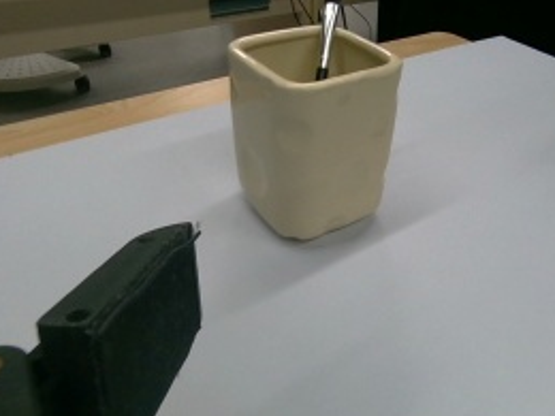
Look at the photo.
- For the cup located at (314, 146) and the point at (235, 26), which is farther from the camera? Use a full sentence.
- Of the cup located at (314, 146) and the point at (235, 26), the one farther from the camera is the point at (235, 26).
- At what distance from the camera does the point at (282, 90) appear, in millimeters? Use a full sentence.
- The distance from the camera to the point at (282, 90) is 228 mm.
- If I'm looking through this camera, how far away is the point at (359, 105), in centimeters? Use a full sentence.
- From the lens, the point at (359, 105) is about 24.4 cm away.
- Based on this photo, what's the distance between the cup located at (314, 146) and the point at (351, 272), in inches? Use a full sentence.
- A straight line from the cup located at (314, 146) to the point at (351, 272) would be 3.2 in long.
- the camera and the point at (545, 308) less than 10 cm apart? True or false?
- false
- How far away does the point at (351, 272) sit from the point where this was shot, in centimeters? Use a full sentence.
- Along the camera's viewing axis, the point at (351, 272) is 27.5 cm out.
